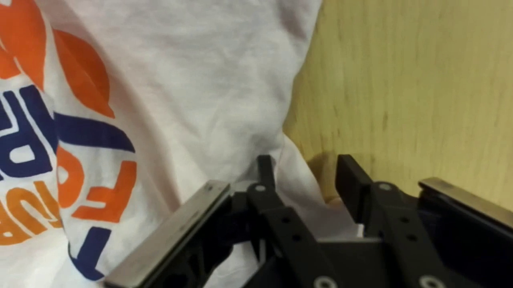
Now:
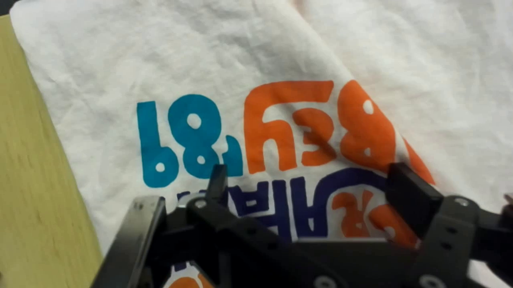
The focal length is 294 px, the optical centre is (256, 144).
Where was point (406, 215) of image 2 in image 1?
on the gripper
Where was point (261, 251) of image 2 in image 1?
on the gripper
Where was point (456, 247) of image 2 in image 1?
on the gripper
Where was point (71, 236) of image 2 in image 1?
out of view
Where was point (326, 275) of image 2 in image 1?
on the gripper
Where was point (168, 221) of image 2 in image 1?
on the gripper
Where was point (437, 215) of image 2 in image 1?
on the gripper
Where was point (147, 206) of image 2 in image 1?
on the gripper
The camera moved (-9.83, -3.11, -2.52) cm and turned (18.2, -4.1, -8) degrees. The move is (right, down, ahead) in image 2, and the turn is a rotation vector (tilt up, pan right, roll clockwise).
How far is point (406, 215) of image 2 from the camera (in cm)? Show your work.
In image 1: it moves with the camera, so can't triangulate
Depth by eye ≈ 14.1 cm
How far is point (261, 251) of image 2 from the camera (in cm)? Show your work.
In image 1: it moves with the camera, so can't triangulate
Depth by eye ≈ 8.2 cm
